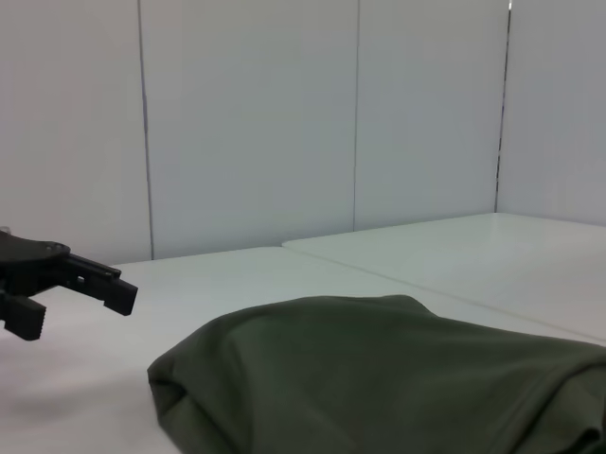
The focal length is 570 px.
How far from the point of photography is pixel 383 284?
0.695m

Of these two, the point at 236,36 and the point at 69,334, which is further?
the point at 236,36

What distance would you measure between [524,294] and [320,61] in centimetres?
50.1

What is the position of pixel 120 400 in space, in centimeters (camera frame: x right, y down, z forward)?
(-12.8, 11.8, 39.3)

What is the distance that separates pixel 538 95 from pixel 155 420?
3.380 feet

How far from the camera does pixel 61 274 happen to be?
438 millimetres

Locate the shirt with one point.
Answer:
(380, 377)

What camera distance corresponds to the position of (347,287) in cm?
67.8

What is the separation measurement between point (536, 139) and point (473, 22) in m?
0.264

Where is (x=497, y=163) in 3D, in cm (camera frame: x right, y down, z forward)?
(40.4, -13.9, 123.2)

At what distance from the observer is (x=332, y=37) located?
94.1 cm

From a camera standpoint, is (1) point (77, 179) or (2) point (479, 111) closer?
(1) point (77, 179)

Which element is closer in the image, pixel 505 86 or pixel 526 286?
pixel 526 286

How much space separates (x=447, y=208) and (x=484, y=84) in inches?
10.17

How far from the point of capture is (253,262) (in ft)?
2.639

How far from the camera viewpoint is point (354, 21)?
0.958 meters

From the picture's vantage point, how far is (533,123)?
3.809 ft

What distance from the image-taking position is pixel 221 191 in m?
0.873
